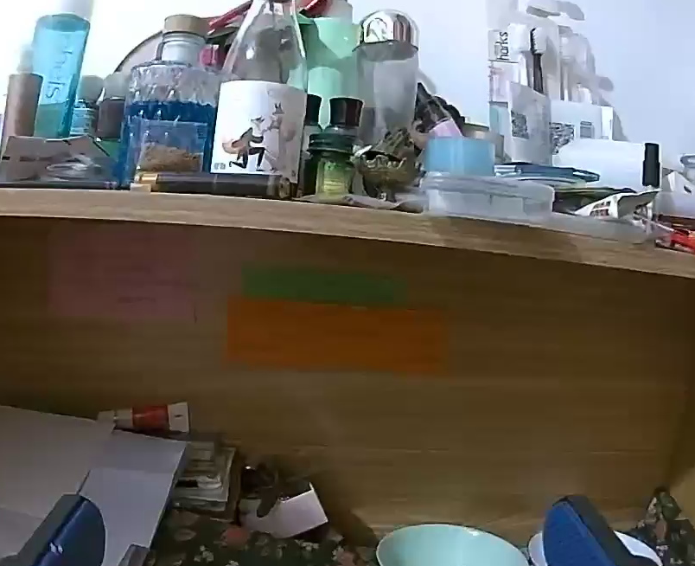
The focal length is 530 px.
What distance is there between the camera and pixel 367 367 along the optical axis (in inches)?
19.34

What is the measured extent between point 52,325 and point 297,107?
0.334 m

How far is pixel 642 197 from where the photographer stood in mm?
275

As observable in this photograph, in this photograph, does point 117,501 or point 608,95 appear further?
point 608,95

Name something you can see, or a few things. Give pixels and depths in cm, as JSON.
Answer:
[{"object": "blister pack", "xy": [523, 48], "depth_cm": 42.3}]

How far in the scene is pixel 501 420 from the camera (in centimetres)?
51.2

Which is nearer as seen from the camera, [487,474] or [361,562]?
[361,562]

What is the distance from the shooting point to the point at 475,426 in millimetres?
510

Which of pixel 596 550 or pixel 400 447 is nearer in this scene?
pixel 596 550

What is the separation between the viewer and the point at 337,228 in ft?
0.836

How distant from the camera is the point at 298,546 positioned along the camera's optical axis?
1.328 ft

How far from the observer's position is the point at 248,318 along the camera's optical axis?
18.73 inches

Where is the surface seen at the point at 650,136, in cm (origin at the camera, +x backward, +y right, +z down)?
(-50.8, 33.6, -17.2)

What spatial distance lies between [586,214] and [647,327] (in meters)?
0.320

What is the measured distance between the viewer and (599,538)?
0.082 m

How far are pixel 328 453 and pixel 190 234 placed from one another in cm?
24.7

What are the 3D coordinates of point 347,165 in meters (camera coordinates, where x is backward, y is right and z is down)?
(-0.306, 0.001, -0.069)

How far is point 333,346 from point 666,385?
1.282ft
